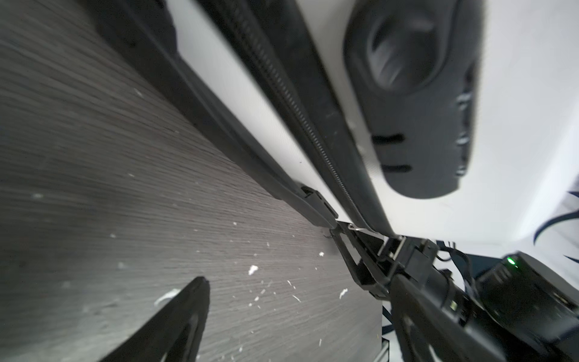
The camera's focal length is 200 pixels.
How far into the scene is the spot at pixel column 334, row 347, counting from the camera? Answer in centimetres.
33.4
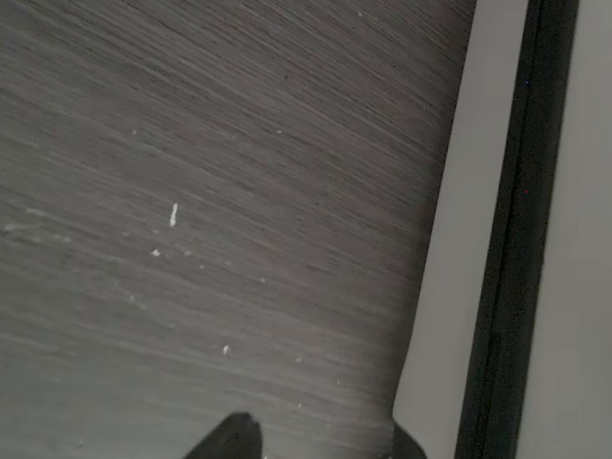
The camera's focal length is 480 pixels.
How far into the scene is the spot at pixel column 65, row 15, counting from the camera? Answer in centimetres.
25.0
